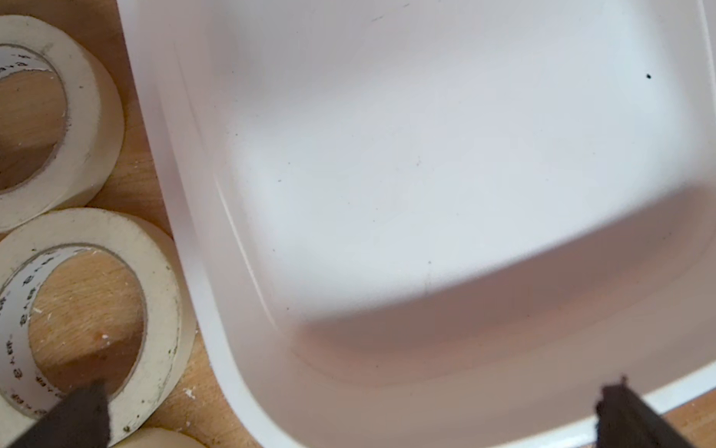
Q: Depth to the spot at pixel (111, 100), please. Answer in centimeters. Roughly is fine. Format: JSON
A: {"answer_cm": 30}
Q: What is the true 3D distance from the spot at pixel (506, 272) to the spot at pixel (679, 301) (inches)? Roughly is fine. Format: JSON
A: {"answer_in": 3}
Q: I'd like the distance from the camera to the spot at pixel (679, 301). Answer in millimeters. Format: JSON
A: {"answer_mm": 293}
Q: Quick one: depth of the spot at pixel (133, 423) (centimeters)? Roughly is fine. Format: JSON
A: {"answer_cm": 28}
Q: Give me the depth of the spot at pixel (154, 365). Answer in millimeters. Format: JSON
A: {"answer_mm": 276}
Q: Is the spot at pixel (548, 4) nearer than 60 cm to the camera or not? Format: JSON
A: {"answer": true}
